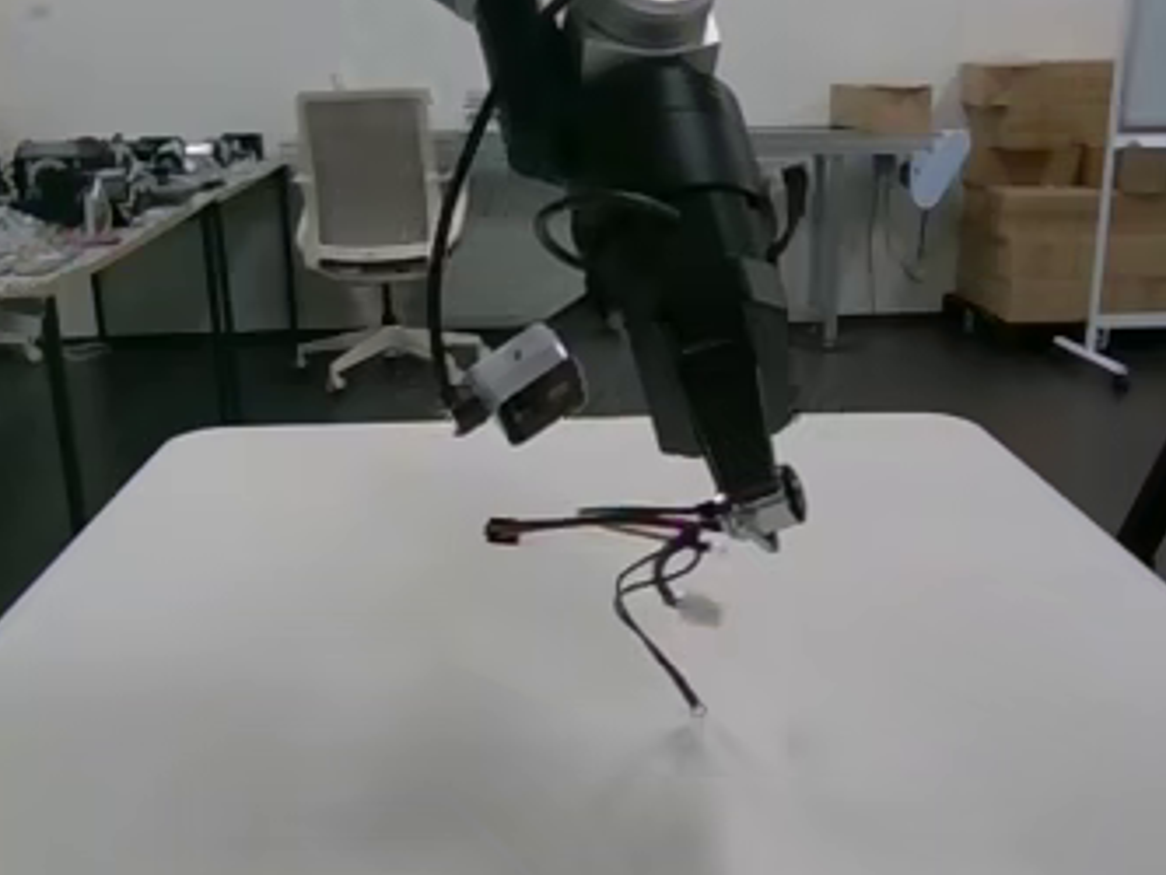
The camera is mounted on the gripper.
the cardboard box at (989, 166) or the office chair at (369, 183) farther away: cardboard box
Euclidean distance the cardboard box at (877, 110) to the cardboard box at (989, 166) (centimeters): 48.8
